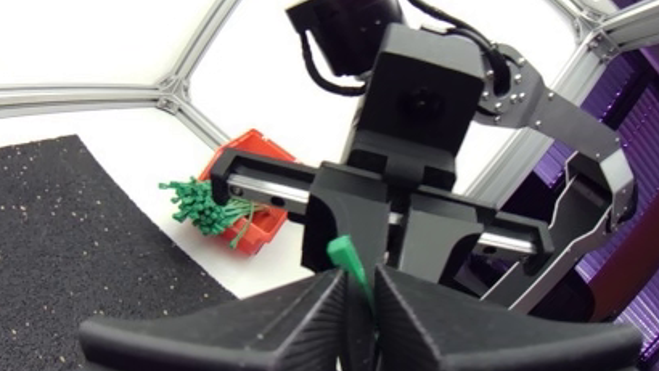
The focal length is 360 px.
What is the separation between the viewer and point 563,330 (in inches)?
1.61

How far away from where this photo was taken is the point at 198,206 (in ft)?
1.43

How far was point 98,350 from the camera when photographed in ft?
0.13

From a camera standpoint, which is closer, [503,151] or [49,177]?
[49,177]

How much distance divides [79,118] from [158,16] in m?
0.26

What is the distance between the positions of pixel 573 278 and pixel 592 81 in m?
1.00

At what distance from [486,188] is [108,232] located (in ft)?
2.23

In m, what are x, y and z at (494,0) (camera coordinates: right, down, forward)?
(0.348, -0.400, 0.655)

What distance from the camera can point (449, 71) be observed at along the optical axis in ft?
0.51

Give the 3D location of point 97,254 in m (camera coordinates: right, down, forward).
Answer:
(-0.268, 0.079, 0.353)

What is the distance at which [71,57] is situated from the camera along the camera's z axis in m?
0.50

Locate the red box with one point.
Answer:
(257,217)

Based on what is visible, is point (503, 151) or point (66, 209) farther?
point (503, 151)

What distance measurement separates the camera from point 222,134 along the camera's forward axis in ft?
2.71

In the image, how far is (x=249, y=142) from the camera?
0.70 metres

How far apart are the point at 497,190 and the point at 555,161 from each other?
1975 millimetres

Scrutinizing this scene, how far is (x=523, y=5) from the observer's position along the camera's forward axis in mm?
643

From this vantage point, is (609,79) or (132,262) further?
(609,79)
